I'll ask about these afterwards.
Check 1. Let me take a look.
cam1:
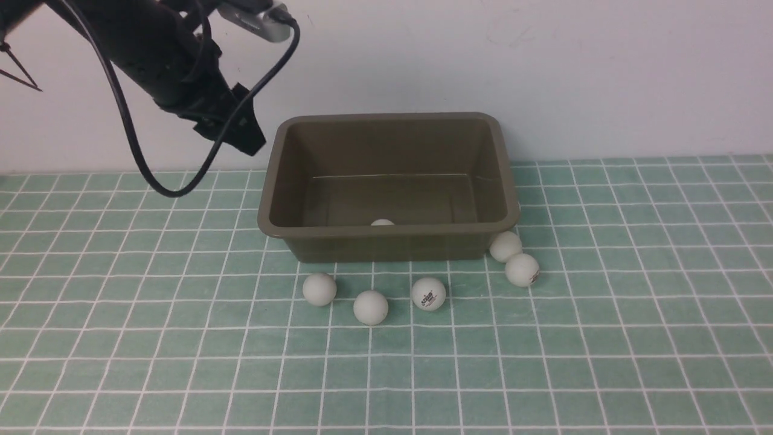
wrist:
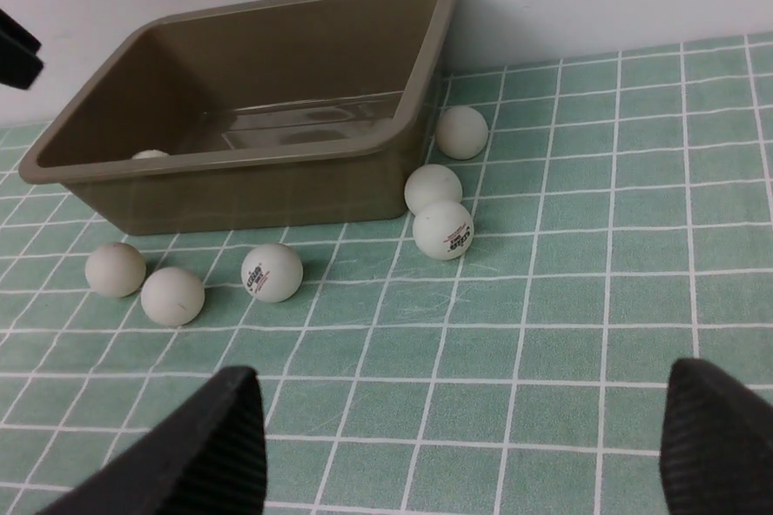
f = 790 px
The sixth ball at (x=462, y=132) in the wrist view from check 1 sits 586 mm from the camera.
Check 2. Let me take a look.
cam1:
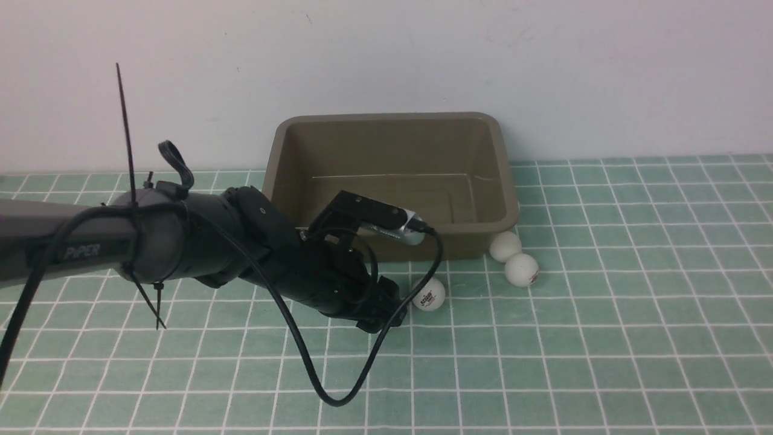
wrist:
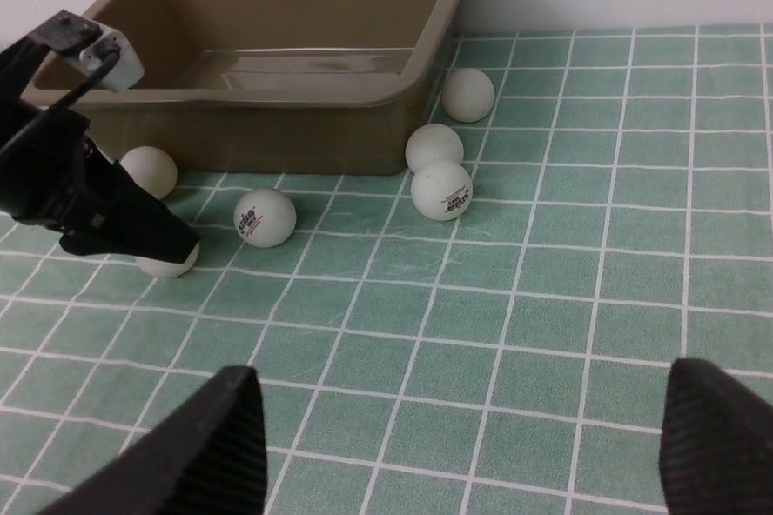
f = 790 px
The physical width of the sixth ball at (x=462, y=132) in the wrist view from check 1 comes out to 40 mm.
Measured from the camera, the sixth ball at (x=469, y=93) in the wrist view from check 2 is 578 mm away.
